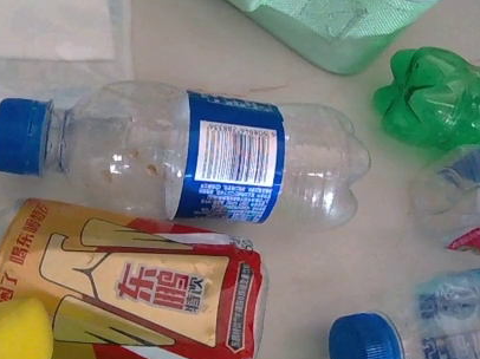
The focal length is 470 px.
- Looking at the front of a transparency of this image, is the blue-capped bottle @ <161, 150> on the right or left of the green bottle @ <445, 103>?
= left
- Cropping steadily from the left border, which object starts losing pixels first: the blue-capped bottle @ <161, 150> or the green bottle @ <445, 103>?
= the blue-capped bottle
